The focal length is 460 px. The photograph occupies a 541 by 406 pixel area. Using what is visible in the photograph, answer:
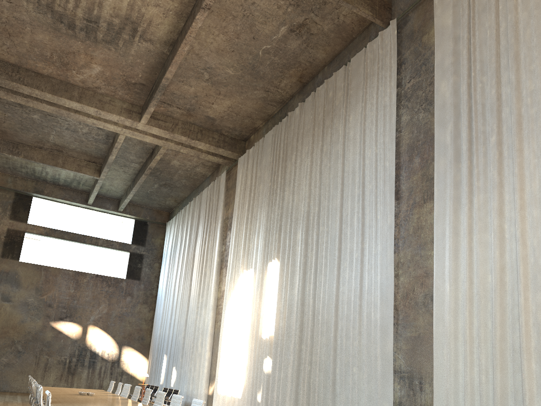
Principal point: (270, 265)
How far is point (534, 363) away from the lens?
18.6 ft

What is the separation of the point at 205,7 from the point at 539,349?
8.91m

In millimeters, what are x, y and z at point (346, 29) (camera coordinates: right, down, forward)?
(1755, -5471, 10749)

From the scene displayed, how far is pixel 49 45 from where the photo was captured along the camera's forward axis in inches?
477

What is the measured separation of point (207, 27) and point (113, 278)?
47.4ft

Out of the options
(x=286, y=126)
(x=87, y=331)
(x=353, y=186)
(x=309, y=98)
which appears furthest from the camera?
(x=87, y=331)

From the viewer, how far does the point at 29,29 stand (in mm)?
11586

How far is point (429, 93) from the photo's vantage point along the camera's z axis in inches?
330

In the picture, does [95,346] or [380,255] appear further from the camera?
[95,346]

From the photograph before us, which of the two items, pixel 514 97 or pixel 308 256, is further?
pixel 308 256

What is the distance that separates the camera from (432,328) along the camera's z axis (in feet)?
24.1

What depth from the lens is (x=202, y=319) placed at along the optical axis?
16.2 metres

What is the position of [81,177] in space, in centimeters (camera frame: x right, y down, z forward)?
(-835, -390, 2047)

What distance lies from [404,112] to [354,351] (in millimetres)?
4657

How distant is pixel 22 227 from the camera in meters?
21.0

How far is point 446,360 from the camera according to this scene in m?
6.78

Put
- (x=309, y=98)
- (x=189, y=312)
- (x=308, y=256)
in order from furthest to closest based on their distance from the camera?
(x=189, y=312)
(x=309, y=98)
(x=308, y=256)

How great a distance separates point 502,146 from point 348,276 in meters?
3.67

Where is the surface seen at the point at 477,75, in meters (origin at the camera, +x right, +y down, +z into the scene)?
(3.24, -2.97, 7.26)

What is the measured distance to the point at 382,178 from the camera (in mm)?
8846

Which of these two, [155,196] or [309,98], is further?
[155,196]

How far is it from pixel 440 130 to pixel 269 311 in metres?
6.14

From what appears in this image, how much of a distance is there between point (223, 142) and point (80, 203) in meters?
9.80
